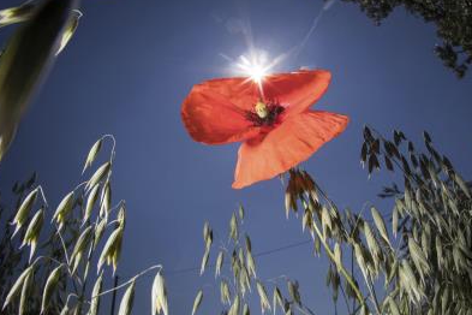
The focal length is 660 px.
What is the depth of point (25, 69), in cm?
11.2
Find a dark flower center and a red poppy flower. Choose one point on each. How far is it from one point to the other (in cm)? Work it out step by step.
Dark flower center: pixel (264, 113), depth ≈ 28.3 cm
Red poppy flower: pixel (263, 120), depth ≈ 29.5 cm
Offset in the image plane ≈ 0.2 cm
Depth offset = 29.5 − 28.3 = 1.2 cm
Distance = √(offset in the image plane² + depth offset²) = √(0.2² + 1.2²) = 1.2 cm
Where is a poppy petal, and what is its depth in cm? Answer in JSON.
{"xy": [286, 146], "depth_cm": 26.6}
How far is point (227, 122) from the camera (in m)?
0.291
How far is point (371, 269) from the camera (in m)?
0.271
